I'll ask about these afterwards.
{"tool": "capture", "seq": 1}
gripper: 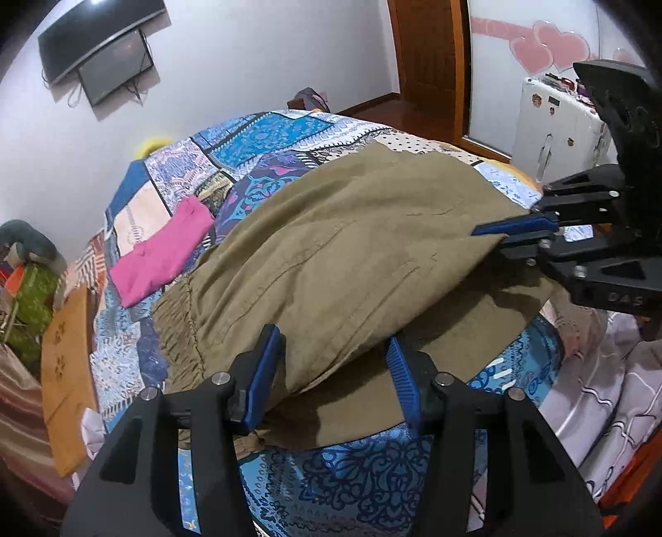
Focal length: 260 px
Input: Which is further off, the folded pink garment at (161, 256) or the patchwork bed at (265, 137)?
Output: The patchwork bed
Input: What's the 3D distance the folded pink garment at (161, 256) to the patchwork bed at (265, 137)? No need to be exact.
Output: 365 mm
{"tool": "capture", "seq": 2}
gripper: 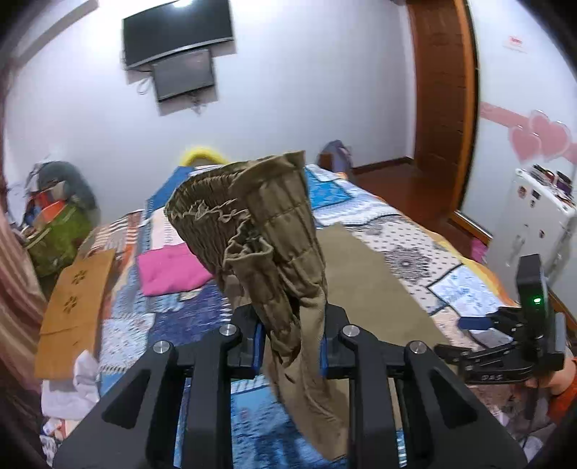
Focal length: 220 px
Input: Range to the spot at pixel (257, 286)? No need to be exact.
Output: 82 mm
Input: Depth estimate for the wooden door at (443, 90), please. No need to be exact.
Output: 1328 mm
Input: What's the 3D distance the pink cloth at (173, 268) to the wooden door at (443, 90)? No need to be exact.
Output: 2335 mm
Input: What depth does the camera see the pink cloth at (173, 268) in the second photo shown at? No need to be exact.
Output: 482 mm
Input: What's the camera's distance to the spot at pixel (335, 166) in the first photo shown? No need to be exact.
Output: 270 mm
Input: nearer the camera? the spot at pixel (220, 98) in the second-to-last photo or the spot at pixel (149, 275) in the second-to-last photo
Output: The spot at pixel (149, 275) in the second-to-last photo
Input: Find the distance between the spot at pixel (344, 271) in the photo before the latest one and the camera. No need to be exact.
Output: 125 mm
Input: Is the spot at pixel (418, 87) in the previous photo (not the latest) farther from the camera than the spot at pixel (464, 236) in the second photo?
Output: Yes
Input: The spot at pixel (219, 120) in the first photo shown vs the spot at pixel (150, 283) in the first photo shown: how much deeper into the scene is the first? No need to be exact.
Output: 885 mm
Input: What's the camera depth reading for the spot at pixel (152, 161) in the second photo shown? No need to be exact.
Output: 1264 mm
